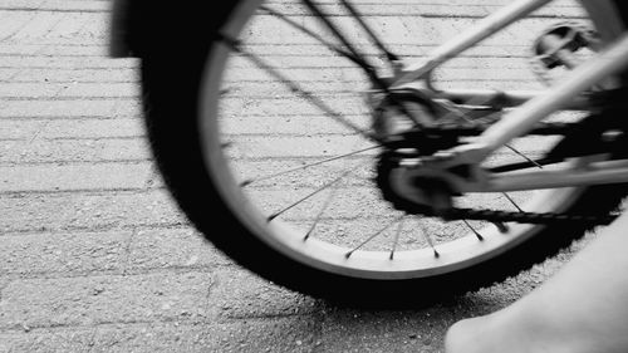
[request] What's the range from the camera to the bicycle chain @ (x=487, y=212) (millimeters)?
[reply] 849 millimeters
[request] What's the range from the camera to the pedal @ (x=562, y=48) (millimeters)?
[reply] 817 millimeters
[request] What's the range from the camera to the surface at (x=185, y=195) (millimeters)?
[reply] 807 millimeters
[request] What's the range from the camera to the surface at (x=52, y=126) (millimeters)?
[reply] 1266 millimeters
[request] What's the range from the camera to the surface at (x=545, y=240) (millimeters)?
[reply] 891 millimeters
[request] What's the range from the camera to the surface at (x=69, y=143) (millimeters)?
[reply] 1224 millimeters
